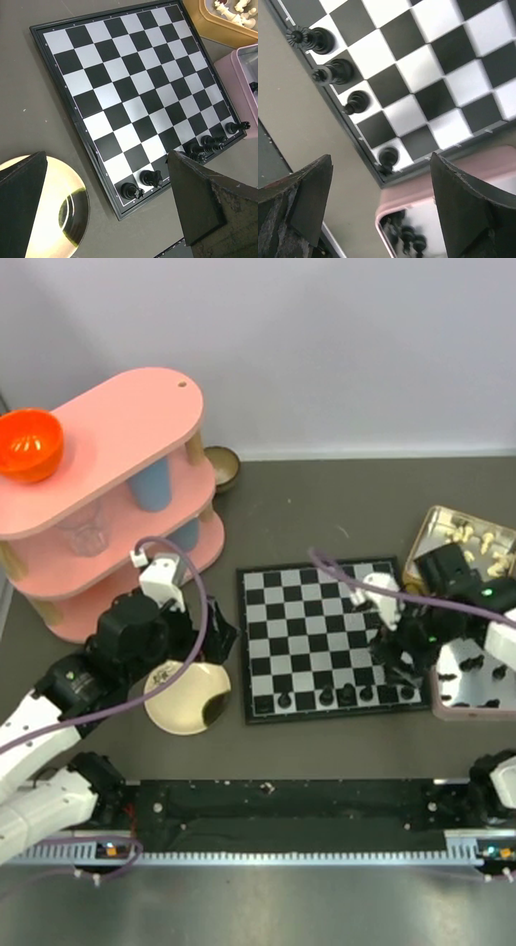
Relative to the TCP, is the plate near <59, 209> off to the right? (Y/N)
N.

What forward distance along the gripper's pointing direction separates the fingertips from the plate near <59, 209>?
21mm.

